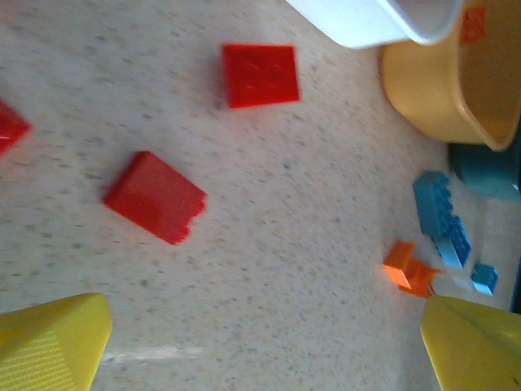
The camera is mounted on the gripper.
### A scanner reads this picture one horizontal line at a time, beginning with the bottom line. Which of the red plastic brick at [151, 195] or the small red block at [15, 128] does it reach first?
the red plastic brick

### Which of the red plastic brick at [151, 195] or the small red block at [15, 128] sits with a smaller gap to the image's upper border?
the small red block

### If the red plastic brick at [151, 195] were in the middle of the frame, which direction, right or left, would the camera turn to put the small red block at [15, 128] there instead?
left

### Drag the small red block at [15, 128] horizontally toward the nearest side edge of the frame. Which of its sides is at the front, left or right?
left

